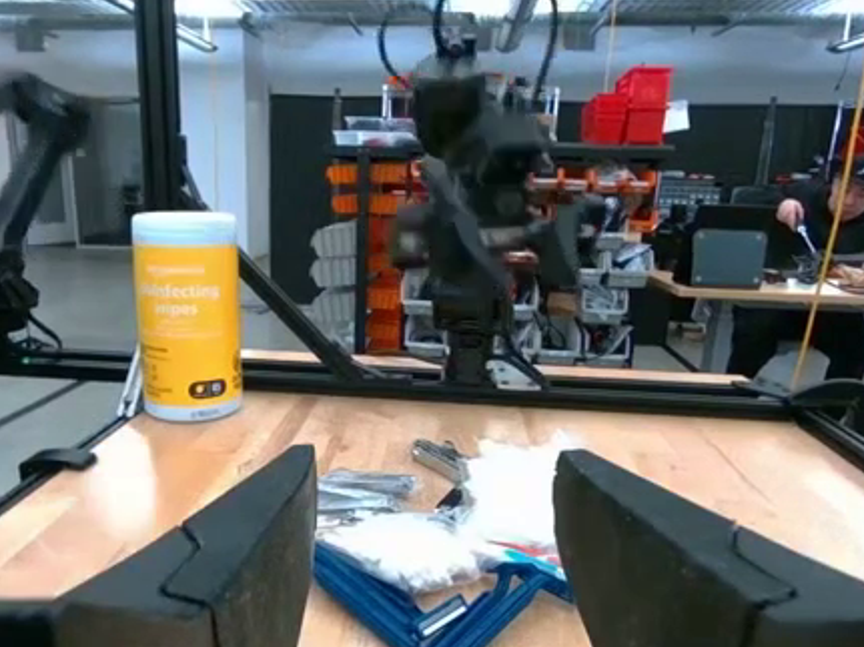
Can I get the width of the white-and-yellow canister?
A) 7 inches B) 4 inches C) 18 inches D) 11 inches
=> B) 4 inches
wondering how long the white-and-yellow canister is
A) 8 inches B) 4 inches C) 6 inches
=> A) 8 inches
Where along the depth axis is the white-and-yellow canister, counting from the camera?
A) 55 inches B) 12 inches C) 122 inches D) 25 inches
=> D) 25 inches
